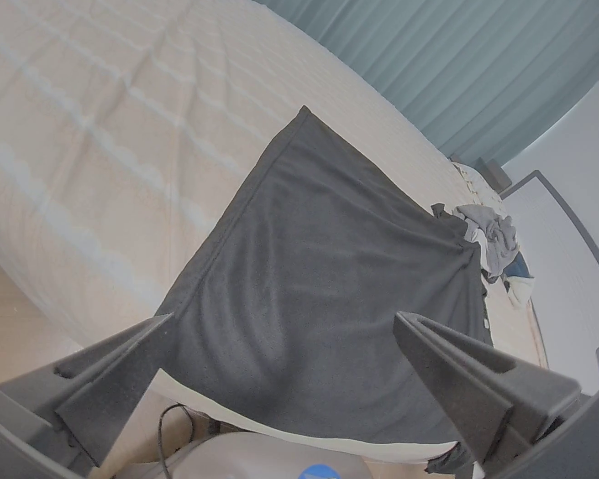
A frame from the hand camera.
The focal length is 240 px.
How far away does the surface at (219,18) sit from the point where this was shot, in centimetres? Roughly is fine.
43 cm
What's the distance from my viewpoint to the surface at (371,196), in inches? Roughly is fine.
14 in
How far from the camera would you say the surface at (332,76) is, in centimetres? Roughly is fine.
68 cm
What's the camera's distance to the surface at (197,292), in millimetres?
153 mm
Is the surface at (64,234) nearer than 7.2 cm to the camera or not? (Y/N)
N
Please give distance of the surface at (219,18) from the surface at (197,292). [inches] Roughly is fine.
26 in
